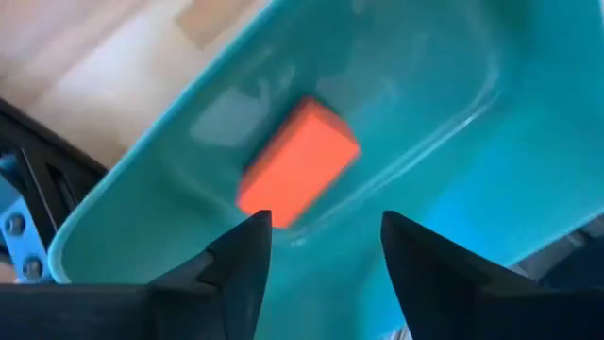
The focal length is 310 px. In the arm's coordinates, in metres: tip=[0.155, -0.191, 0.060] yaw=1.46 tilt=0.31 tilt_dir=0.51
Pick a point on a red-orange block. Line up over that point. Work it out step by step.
Red-orange block: pixel (297, 162)
Going straight down, the gripper lands at: (310, 166)
Gap right in the image ~ -0.006 m
Gap up in the image ~ 0.002 m
Image right, in the arm's axes = (cos(yaw), sin(yaw)) = (cos(1.46), sin(1.46)) = (0.111, 0.994)
Image up, in the arm's axes = (-sin(yaw), cos(yaw)) = (-0.994, 0.111)
Move = gap right * image right + gap up * image up = -0.006 * (0.111, 0.994) + 0.002 * (-0.994, 0.111) = (-0.003, -0.006) m
New position = tip + move = (0.155, -0.191) + (-0.003, -0.006) = (0.152, -0.197) m
Distance to move = sqrt((-0.003)**2 + (-0.006)**2) = 0.007 m
Already lined up (within 0.02 m)? 0.007 < 0.02, so yes
